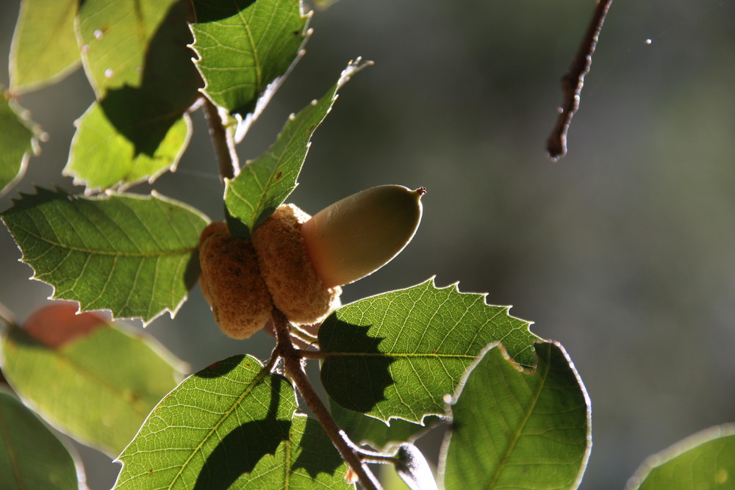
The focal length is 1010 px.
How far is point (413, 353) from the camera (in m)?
0.188
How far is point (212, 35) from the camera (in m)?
0.192
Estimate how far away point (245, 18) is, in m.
0.192
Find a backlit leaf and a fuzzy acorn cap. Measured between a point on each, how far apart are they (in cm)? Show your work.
Backlit leaf: at (413, 348), depth ≈ 18.8 cm
Fuzzy acorn cap: at (292, 267), depth ≈ 19.0 cm
Gap across the image ≈ 2.7 cm
Depth gap = 19.0 − 18.8 = 0.2 cm
Straight-line distance = √(gap across the image² + depth gap²) = √(2.7² + 0.2²) = 2.7 cm
